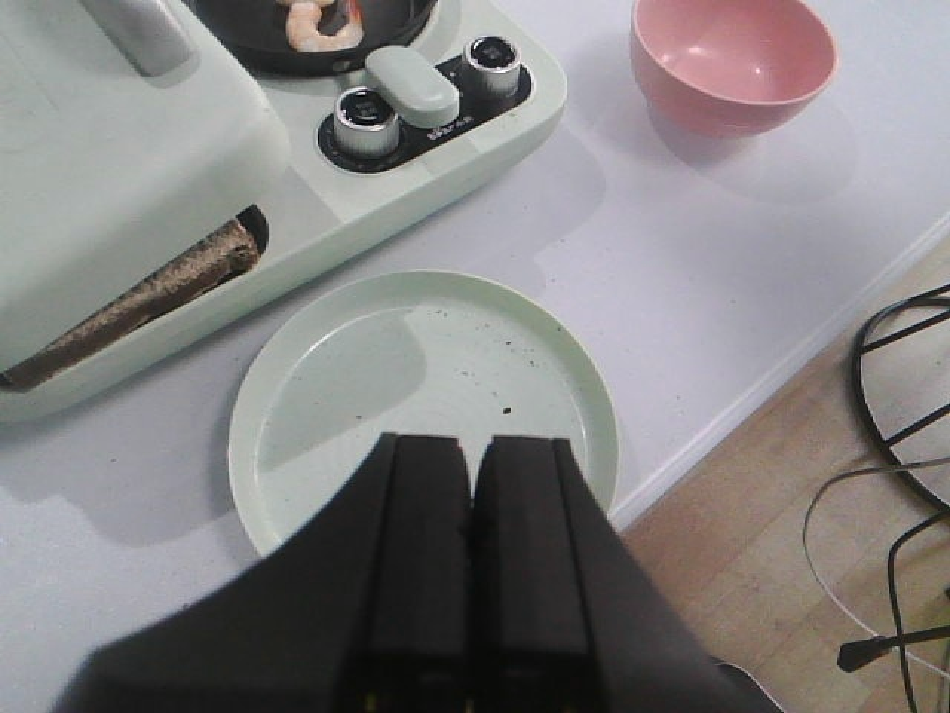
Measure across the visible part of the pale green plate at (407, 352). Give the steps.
True span: about 18.2 cm
Edges: (232, 425), (600, 379)
Span in the image = sqrt((600 - 232)^2 + (425 - 379)^2) = 371 px
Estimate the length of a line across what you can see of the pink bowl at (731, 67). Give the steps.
True span: about 12.9 cm
Edges: (634, 68), (834, 68)
Span in the image = 834 - 634 = 200 px
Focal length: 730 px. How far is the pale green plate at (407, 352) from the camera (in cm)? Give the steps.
Depth = focal length * true span / span in the image = 730 * 18.2 / 371 = 35.8 cm
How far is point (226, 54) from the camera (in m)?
0.300
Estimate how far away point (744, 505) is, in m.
1.225
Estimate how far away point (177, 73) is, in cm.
29.2
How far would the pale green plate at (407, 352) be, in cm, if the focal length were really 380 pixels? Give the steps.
Depth = focal length * true span / span in the image = 380 * 18.2 / 371 = 18.6 cm
